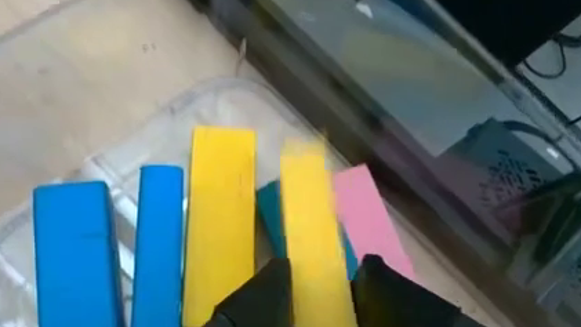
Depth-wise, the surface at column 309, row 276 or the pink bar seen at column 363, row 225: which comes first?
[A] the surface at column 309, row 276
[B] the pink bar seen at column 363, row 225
A

